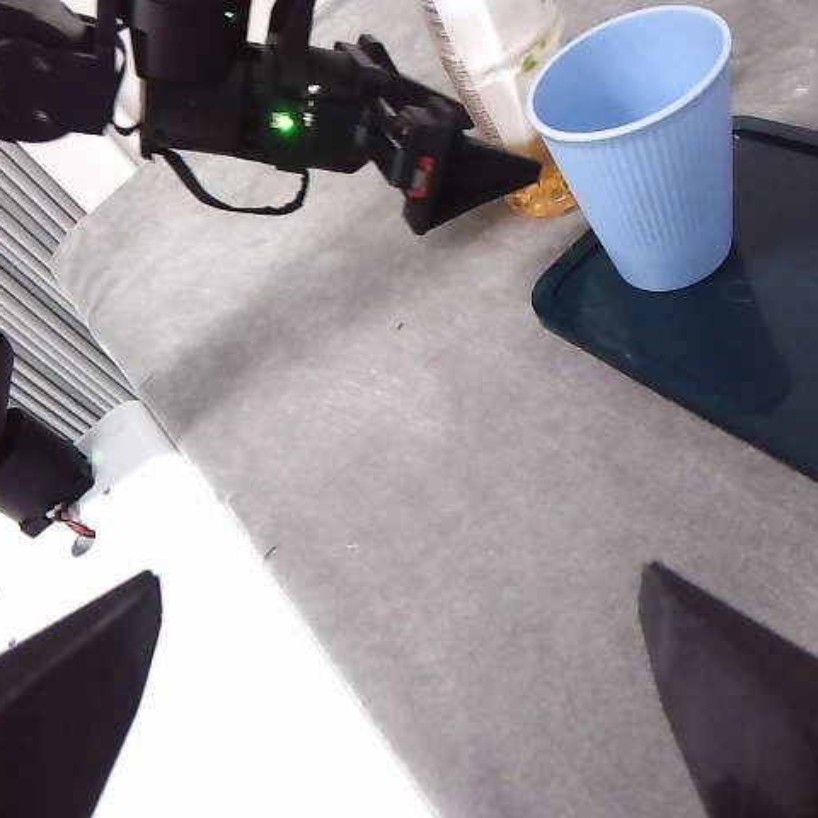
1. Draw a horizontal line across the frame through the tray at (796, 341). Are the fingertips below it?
Yes
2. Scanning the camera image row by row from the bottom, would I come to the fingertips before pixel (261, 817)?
No
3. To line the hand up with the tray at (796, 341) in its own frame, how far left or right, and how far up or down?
Right: 16.9 centimeters, down: 2.2 centimeters
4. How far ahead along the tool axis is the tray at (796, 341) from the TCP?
~21.4 centimeters
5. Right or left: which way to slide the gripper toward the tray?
Right
